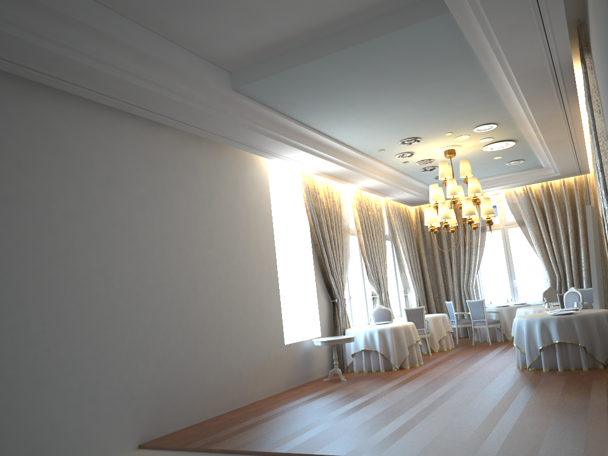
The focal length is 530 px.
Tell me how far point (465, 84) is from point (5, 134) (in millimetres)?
5934

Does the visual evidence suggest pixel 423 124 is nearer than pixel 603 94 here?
No

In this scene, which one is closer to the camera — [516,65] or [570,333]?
[516,65]

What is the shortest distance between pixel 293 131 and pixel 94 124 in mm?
3244

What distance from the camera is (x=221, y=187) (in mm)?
8451

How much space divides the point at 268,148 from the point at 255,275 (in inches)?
84.2

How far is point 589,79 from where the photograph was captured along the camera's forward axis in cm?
646

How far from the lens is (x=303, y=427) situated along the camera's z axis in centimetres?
623

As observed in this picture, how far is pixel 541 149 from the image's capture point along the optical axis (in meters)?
11.7

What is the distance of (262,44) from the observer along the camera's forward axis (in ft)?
20.7

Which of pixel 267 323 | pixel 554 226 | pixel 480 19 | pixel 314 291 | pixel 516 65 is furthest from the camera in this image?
pixel 554 226

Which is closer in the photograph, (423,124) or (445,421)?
(445,421)

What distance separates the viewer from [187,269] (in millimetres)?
7449

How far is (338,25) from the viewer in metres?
6.08

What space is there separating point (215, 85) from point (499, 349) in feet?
28.4

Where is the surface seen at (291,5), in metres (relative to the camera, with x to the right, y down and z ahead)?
(-0.13, -2.35, 5.56)

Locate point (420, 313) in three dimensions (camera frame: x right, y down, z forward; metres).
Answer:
(2.64, 1.95, 11.97)

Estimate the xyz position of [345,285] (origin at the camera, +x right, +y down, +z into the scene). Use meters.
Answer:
(0.90, 1.26, 11.50)

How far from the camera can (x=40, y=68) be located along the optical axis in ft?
17.4

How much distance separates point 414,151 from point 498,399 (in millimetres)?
5680

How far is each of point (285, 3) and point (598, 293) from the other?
7155 mm

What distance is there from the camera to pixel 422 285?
621 inches

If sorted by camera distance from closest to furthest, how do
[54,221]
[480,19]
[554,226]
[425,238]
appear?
[480,19] < [54,221] < [554,226] < [425,238]
